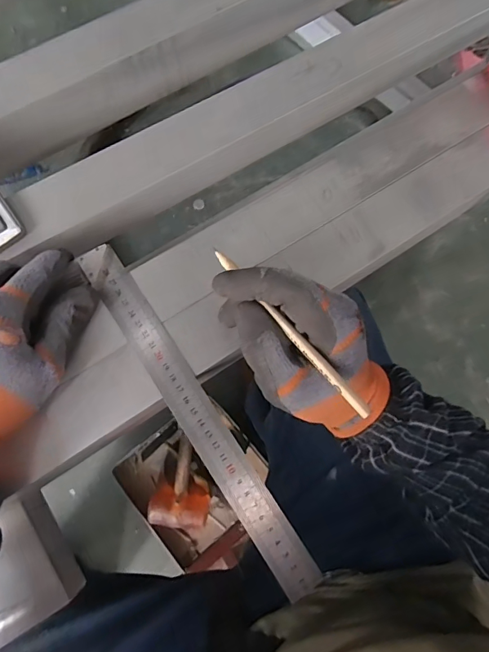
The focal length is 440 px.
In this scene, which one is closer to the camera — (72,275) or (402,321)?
(72,275)

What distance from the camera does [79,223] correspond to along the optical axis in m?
0.372

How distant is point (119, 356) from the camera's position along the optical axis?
33.7 cm

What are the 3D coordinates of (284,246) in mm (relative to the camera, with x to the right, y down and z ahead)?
(34, -67, 371)

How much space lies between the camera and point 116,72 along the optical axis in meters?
0.412

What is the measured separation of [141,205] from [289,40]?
1073 millimetres

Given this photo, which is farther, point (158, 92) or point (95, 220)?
point (158, 92)

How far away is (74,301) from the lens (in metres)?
0.321

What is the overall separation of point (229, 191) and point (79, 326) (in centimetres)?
84.3

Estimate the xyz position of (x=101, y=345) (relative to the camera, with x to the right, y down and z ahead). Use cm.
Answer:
(-11.0, 1.5, 33.6)

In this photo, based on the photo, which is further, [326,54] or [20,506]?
[326,54]

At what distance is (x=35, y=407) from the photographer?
300 millimetres

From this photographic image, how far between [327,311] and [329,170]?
17.3 cm

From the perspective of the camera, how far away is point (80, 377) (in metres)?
0.329

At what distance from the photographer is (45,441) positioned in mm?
316

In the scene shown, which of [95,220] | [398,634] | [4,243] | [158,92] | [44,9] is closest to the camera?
[398,634]

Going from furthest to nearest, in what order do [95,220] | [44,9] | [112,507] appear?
[44,9], [112,507], [95,220]

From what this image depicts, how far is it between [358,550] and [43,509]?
0.983ft

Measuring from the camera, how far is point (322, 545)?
0.440m

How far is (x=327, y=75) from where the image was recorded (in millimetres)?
430

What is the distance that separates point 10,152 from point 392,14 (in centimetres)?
38.5

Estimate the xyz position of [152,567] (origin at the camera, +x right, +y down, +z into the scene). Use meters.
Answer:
(-0.183, 0.481, 0.871)

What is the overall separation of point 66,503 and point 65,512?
18mm
